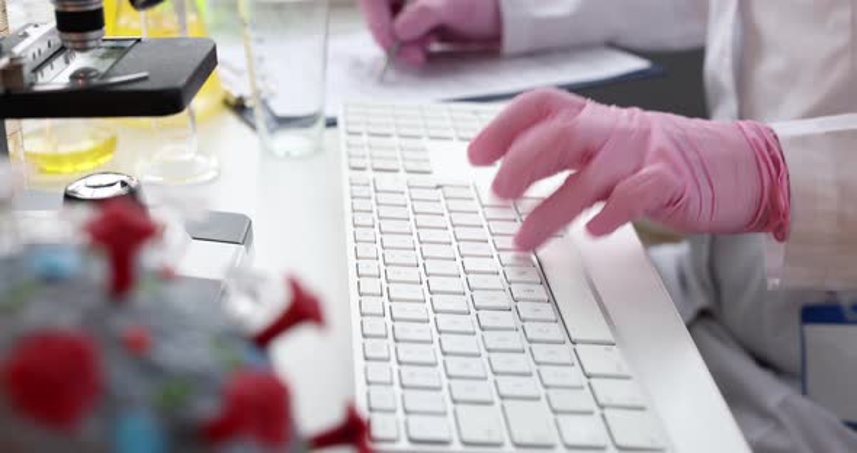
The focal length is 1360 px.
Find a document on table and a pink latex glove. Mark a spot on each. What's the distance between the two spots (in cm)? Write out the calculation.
Document on table: pixel (462, 73), depth ≈ 98.8 cm
Pink latex glove: pixel (635, 166), depth ≈ 71.3 cm
Offset in the image plane ≈ 11.5 cm
Depth offset = 98.8 - 71.3 = 27.5 cm
Total distance = √(offset in the image plane² + depth offset²) = √(11.5² + 27.5²) = 29.8 cm
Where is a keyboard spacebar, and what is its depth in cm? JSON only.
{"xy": [573, 294], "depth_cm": 65.3}
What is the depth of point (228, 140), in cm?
86.4
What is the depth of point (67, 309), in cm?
42.6
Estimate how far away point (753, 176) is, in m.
0.737
